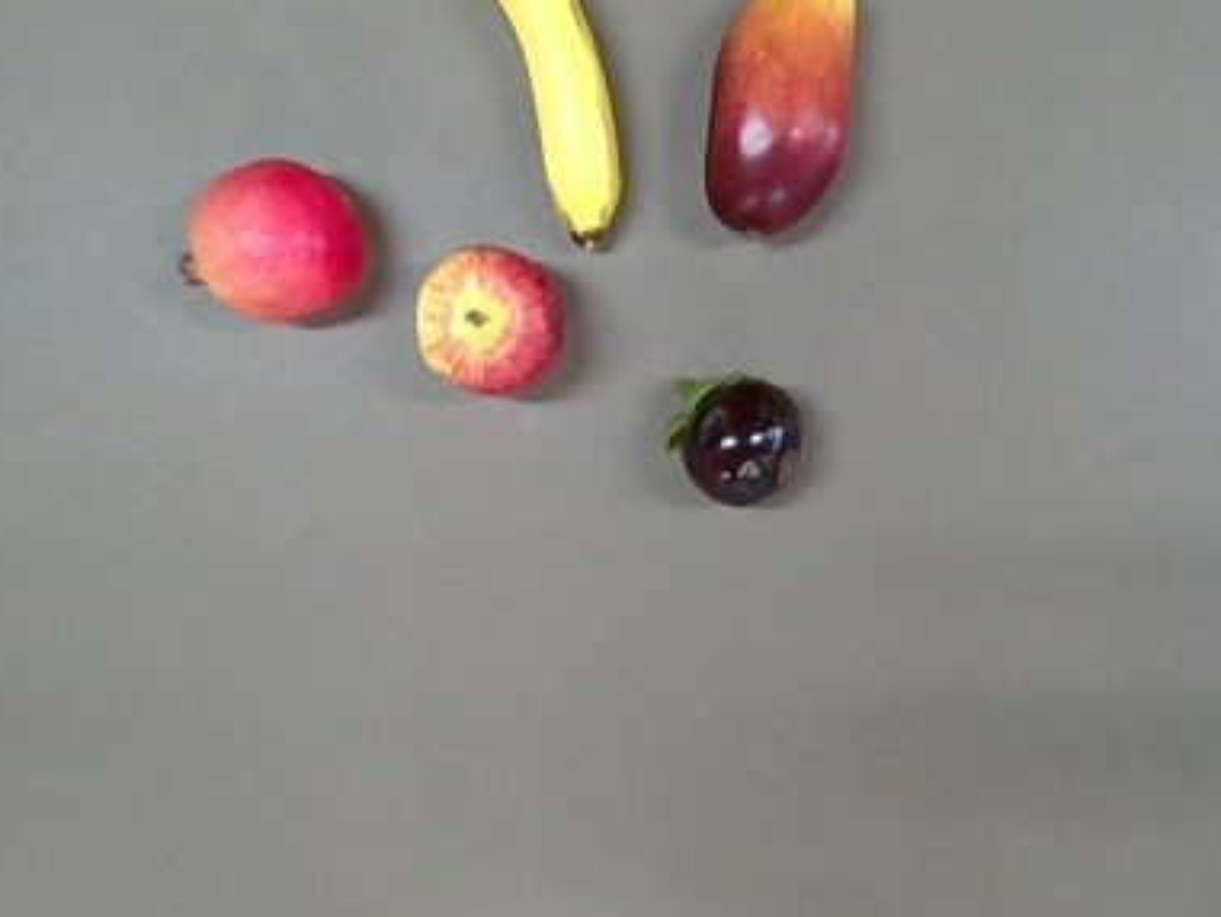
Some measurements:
(1) Grasp planning: width of the apple? (Unit: cm)
Solution: 6.8 centimeters
(2) I'd like the distance from the camera to the apple. (Unit: cm)
Solution: 57.1 centimeters
(3) Please estimate how far the apple at (495, 315) lies from the banana at (533, 40). (Unit: cm)
Solution: 13.1 centimeters
